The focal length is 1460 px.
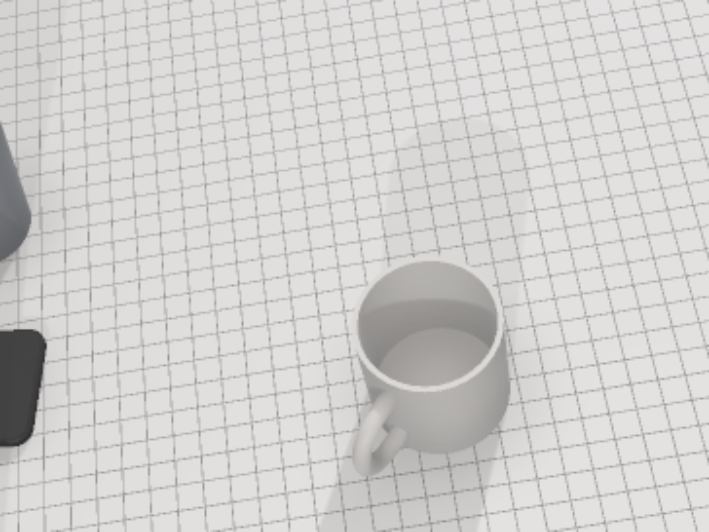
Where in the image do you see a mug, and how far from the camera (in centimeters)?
(429, 345), 82.0 centimeters

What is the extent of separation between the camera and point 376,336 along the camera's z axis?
794 mm

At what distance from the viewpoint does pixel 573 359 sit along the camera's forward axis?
2.654 feet

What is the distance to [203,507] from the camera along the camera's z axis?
794 mm

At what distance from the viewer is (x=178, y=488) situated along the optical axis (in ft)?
2.631
